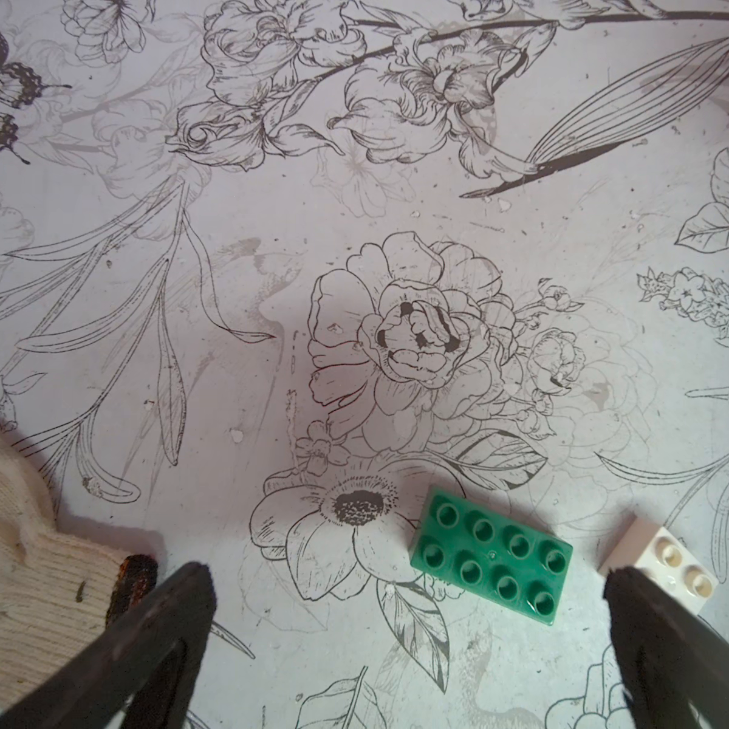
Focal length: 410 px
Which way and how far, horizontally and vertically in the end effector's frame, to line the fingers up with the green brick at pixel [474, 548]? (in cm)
2.6 centimetres to the right; 5.7 centimetres down
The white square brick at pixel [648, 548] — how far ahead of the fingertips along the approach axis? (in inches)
2.4 inches
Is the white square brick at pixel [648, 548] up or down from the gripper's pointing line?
Down
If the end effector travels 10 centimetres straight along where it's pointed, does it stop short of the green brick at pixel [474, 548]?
No
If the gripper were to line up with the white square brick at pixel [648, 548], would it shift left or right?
Right
